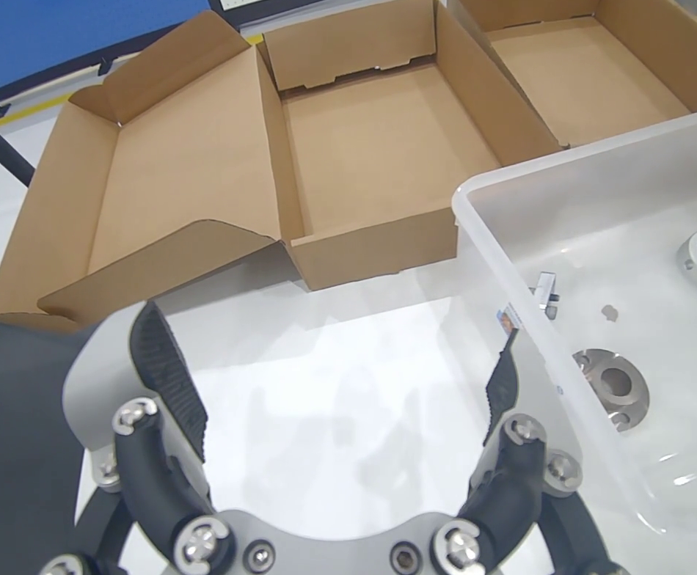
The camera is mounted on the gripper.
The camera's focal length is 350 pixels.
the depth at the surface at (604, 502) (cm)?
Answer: 20.3 centimeters.
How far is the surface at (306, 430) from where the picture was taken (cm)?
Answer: 24.0 centimeters.
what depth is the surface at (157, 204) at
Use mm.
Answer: 320 millimeters.
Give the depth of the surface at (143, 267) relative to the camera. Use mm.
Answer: 234 millimeters.
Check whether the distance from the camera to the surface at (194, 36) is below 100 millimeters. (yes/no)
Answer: No.
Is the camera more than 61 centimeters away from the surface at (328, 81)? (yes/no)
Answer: No.
